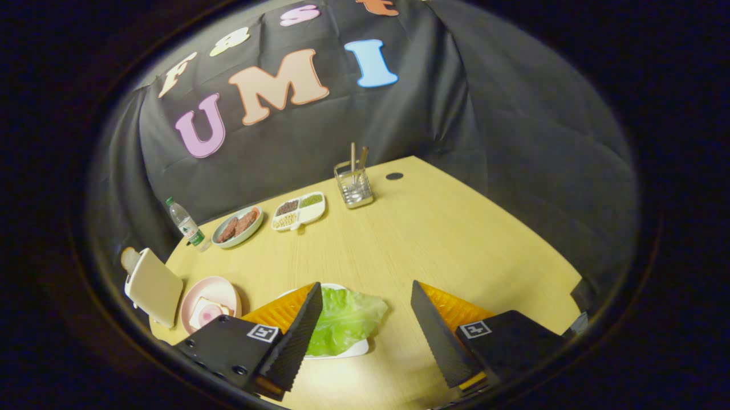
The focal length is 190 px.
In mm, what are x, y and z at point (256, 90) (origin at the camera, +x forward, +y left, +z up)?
(482, 450, 558)

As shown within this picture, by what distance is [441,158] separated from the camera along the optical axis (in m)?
0.786

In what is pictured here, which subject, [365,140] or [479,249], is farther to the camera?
[365,140]

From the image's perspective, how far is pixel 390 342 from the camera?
0.564ft

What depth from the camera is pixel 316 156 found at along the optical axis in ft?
2.360

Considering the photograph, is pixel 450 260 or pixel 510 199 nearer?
pixel 450 260

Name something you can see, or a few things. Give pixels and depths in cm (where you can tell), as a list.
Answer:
- white tray [353,350]: 16.4 cm
- wooden table [428,239]: 31.9 cm
- bread slice [197,315]
- water bottle [186,224]
- cream toaster [153,286]

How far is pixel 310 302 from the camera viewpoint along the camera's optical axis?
0.110 m

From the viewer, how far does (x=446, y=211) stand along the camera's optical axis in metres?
0.374

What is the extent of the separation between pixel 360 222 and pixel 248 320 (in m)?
0.346

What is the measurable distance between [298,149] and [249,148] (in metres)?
0.225

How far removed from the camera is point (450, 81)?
555mm

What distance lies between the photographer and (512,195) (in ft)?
2.221

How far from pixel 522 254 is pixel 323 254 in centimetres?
35.9

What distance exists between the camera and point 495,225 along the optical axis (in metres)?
0.296

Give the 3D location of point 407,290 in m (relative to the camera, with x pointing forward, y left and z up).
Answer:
(0.239, -0.054, -0.127)

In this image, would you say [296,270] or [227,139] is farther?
[227,139]

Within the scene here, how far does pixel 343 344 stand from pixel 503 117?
0.921m
